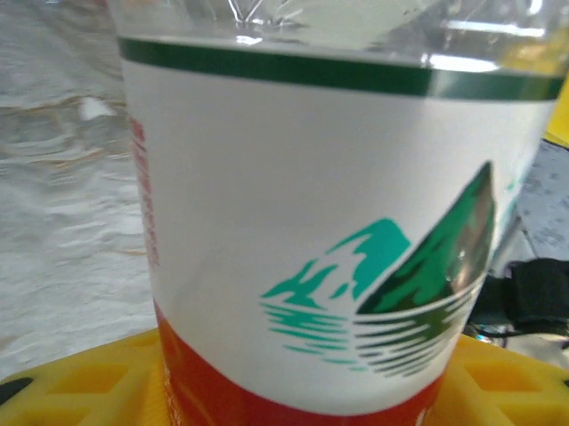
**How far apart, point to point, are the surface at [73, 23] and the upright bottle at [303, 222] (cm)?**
roughly 31.1cm

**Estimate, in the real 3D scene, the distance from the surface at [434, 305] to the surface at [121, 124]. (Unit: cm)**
roughly 27.7cm

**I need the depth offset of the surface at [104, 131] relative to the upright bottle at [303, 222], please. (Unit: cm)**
roughly 21.4cm

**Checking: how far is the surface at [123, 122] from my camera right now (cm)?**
roughly 27.2cm

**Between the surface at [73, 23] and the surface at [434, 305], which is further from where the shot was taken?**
the surface at [73, 23]

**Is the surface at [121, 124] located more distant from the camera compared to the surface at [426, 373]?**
yes

